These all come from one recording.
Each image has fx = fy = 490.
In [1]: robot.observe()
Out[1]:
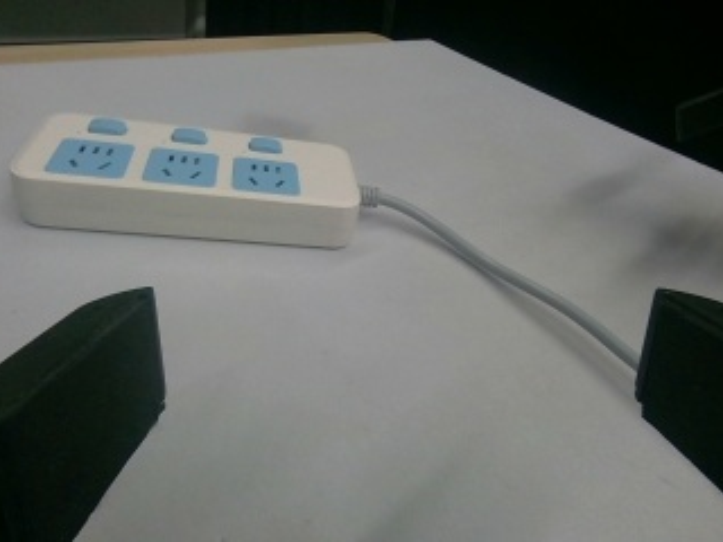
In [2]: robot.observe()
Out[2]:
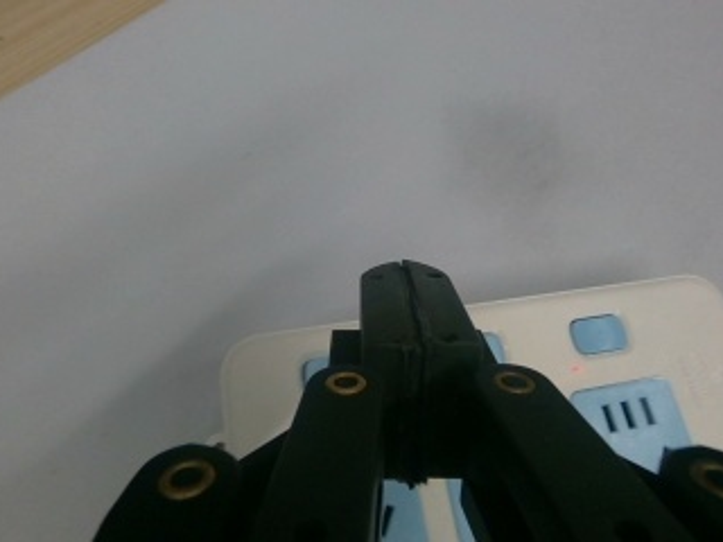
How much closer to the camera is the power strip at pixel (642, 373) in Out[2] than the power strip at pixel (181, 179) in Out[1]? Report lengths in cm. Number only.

9

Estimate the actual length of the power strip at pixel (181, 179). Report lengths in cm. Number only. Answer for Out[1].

16

